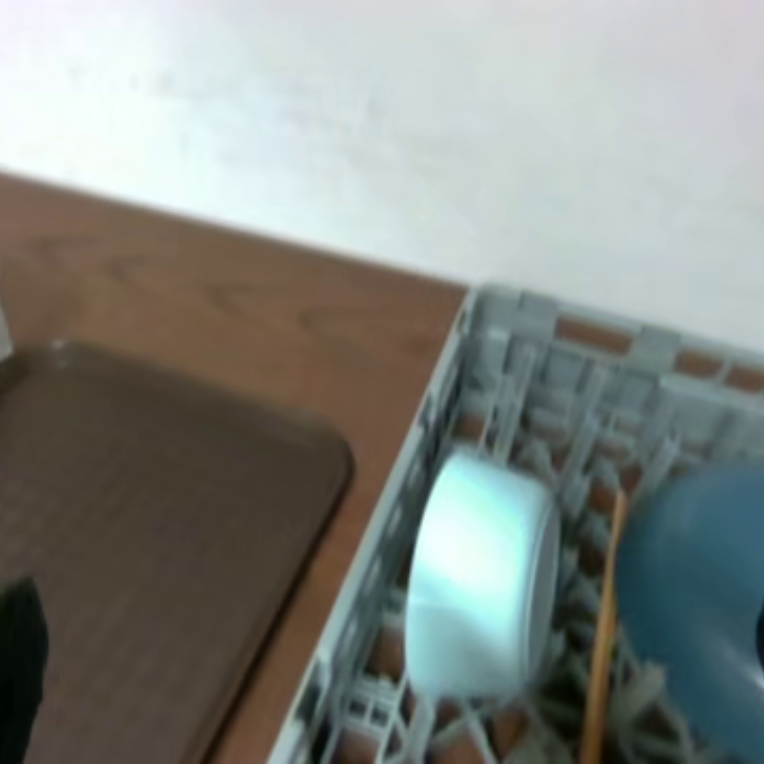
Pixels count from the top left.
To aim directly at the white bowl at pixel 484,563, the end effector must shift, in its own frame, down.
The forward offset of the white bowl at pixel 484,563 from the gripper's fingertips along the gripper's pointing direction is 0.16 metres.
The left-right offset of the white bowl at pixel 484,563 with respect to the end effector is 0.03 metres right.
